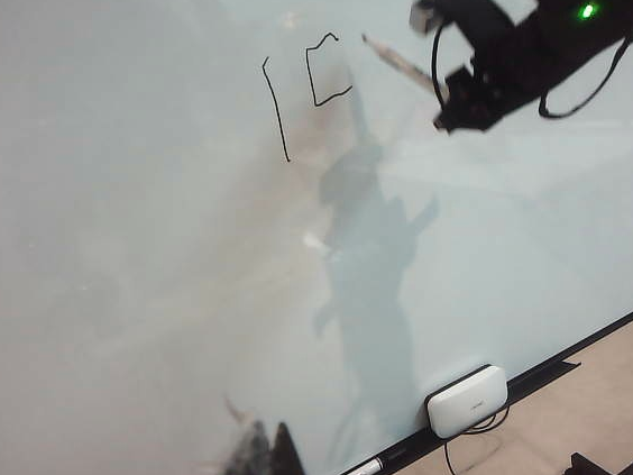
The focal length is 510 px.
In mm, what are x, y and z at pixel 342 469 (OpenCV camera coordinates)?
(35, 307, 675)

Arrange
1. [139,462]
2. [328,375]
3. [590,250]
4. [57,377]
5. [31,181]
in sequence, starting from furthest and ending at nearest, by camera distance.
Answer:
[590,250], [328,375], [139,462], [57,377], [31,181]

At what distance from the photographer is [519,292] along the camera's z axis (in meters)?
0.75

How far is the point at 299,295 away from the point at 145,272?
0.576ft

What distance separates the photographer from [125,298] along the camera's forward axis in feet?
1.69

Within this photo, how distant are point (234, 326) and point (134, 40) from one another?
12.06 inches

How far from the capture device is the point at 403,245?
644 mm

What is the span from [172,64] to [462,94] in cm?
27.0

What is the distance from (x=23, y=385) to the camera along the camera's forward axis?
491mm

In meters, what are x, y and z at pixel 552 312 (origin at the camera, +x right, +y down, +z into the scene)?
(0.364, 0.116, 0.789)

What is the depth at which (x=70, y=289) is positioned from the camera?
0.49 meters

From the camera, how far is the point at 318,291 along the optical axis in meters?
0.61

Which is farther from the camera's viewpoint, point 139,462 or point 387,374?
point 387,374

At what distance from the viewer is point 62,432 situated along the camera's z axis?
515mm

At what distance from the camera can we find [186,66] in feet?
1.62

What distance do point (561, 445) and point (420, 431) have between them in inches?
40.35

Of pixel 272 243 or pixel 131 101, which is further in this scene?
pixel 272 243

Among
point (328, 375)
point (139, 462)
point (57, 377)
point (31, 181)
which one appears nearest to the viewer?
point (31, 181)

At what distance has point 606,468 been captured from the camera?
4.536 ft

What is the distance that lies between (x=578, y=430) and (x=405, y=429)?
1.10 meters

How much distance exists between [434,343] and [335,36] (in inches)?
16.36

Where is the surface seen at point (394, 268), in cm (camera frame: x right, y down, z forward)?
(9.9, 4.0, 64.6)

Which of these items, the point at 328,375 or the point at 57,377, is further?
the point at 328,375
